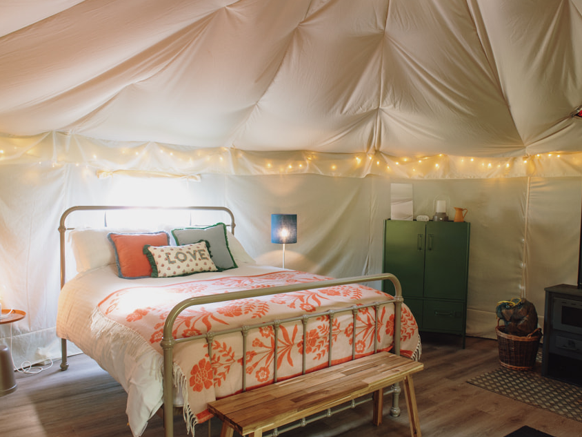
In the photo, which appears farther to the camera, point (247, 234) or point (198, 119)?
point (247, 234)

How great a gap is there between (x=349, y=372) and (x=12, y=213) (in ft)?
9.65

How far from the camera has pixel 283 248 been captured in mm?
4522

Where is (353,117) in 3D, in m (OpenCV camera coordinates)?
(0.56, -0.90, 3.72)

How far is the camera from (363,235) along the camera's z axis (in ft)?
16.5

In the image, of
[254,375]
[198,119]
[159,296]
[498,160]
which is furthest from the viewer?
[498,160]

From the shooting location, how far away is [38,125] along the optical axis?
3.23 meters

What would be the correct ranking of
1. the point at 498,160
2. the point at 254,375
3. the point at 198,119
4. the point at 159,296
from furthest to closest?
1. the point at 498,160
2. the point at 198,119
3. the point at 159,296
4. the point at 254,375

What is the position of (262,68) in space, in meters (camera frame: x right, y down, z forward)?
(-0.19, -0.98, 2.76)

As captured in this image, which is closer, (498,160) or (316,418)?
(316,418)

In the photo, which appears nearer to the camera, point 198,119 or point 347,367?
point 347,367

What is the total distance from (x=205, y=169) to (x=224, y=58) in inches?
80.7

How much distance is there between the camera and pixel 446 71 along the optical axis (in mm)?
2732

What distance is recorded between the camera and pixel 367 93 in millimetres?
3235

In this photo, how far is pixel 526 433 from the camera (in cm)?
245

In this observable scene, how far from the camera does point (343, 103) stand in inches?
134

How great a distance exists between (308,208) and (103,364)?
2967 mm

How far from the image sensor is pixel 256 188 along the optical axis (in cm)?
472

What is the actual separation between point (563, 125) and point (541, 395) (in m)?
2.14

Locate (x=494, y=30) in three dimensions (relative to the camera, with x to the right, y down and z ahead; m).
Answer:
(1.12, -1.03, 2.28)

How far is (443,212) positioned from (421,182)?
1.86 feet

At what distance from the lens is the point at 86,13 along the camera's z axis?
1.60 meters

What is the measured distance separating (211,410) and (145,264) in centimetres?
172
